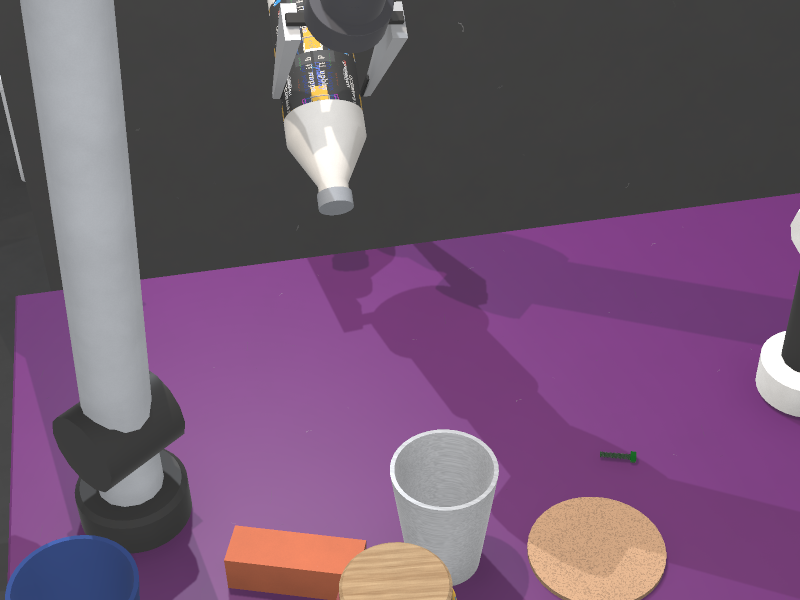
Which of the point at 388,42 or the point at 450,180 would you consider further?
the point at 450,180

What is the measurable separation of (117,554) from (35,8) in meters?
0.35

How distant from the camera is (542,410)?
3.613 ft

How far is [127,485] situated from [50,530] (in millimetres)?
87

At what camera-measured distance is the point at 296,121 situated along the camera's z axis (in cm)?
118.7

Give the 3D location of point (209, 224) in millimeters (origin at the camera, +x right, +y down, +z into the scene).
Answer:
(-212, -84, 1563)

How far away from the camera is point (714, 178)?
165.7cm

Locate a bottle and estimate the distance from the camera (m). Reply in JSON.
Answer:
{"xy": [322, 115], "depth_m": 1.179}

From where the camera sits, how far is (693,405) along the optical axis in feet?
3.62

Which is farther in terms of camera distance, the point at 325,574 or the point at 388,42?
the point at 388,42

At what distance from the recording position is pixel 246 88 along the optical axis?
145.9 centimetres

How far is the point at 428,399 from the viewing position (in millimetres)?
1113

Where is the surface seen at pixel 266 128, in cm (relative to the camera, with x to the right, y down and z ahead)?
(-14.2, -18.3, 149.5)

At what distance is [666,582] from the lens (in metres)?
0.97

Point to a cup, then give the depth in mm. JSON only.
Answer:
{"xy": [445, 483], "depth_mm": 982}

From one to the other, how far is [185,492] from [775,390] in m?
0.46

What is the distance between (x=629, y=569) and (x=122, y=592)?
1.139 feet

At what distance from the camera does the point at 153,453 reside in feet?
3.16

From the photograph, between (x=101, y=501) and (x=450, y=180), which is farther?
(x=450, y=180)
